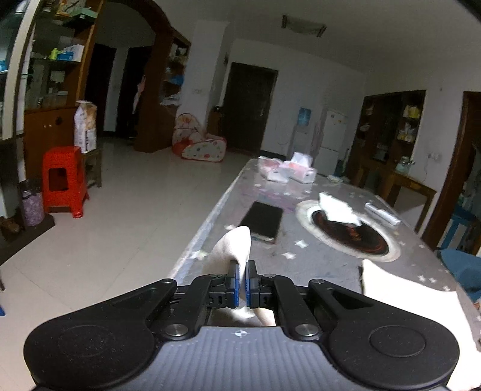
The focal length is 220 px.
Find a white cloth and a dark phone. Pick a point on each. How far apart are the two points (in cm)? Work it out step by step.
White cloth: pixel (338, 209), depth ≈ 65.7 cm
Dark phone: pixel (265, 221), depth ≈ 46.8 cm
Gap in the image plane ≈ 25.6 cm
Depth gap = 65.7 − 46.8 = 18.9 cm
Distance = √(gap in the image plane² + depth gap²) = √(25.6² + 18.9²) = 31.8 cm
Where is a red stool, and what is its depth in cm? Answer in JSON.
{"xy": [61, 180], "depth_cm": 124.4}
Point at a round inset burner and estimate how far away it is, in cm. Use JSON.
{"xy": [349, 234], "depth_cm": 52.6}
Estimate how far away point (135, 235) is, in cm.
140.4
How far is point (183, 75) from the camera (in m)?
3.585
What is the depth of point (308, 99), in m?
4.313
